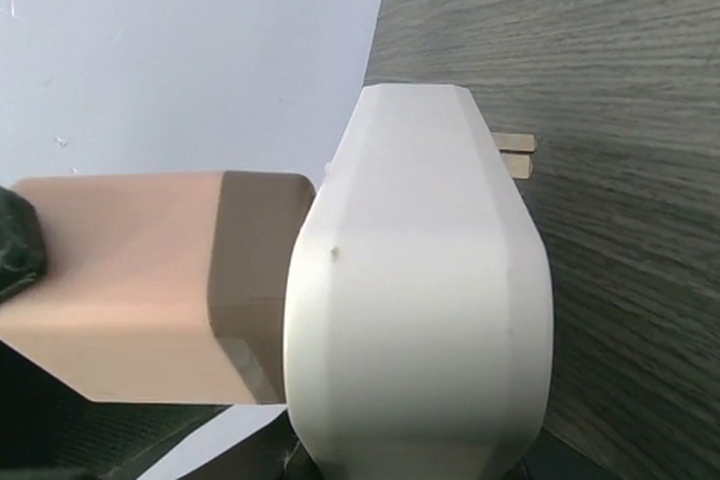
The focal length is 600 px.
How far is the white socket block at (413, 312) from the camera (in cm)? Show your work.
Physical span ≈ 3.4 cm
Endpoints: (285, 312), (551, 312)
Span in the image = 551 − 285 = 266 px
Distance = focal length × physical span / span in the image = 600 × 3.4 / 266 = 7.7 cm
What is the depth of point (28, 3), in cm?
32.8
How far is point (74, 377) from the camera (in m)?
0.103
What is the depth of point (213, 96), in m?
0.375
